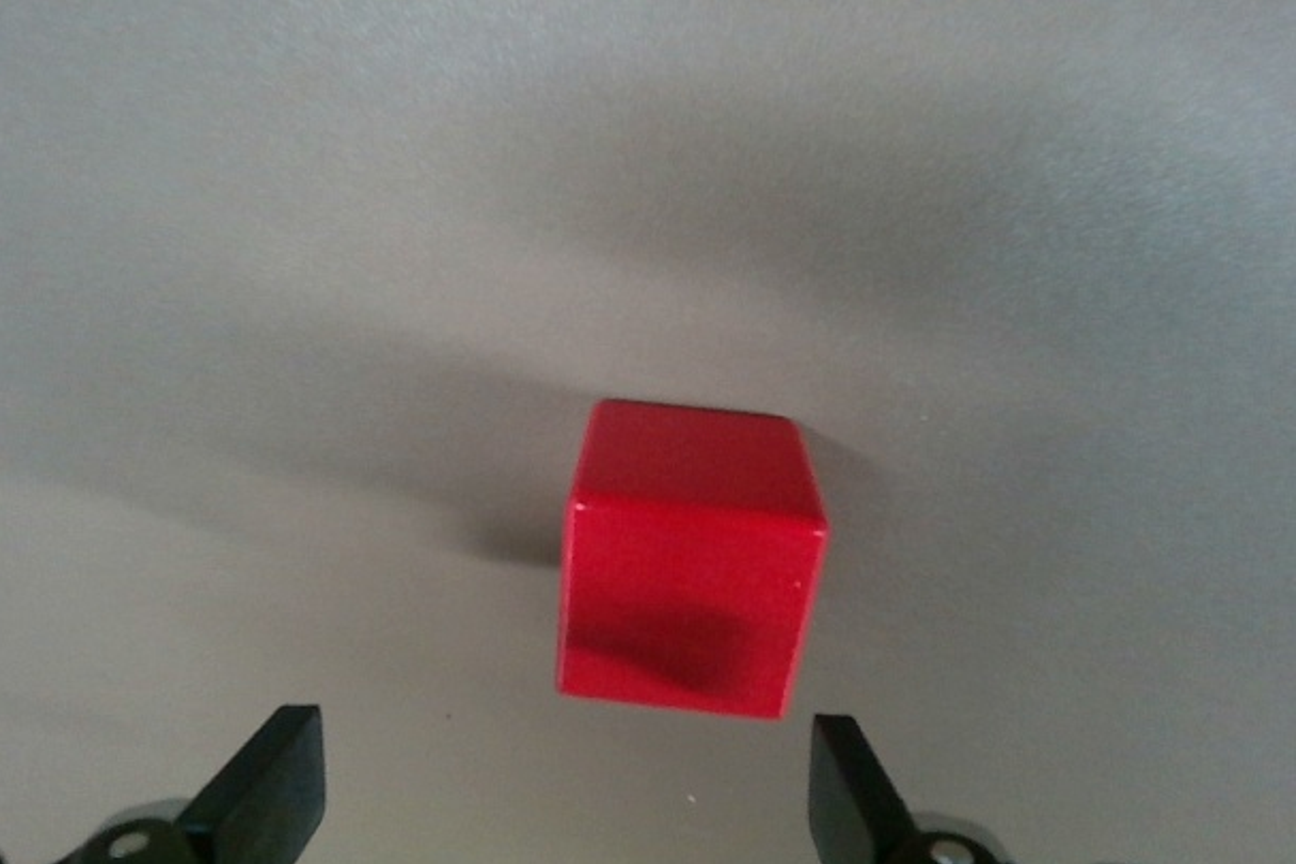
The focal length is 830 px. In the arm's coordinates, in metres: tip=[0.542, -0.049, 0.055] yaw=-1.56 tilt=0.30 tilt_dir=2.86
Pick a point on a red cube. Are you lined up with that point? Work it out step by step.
Red cube: pixel (692, 557)
Spot straight below the gripper: (578, 704)
Offset right in the picture ≈ 0.024 m
Offset up in the picture ≈ 0.038 m
Picture right, in the arm's axes = (cos(yaw), sin(yaw)) = (cos(-1.56), sin(-1.56)) = (0.011, -1.000)
Picture up, in the arm's axes = (-sin(yaw), cos(yaw)) = (1.000, 0.011)
Move = offset right × picture right + offset up × picture up = 0.024 × (0.011, -1.000) + 0.038 × (1.000, 0.011) = (0.038, -0.024) m
Target = tip + move = (0.542, -0.049) + (0.038, -0.024) = (0.580, -0.073) m
Length of the move = √(0.038² + (-0.024)²) = 0.045 m
Lined up (within 0.02 m)? 0.045 ≥ 0.02, so no
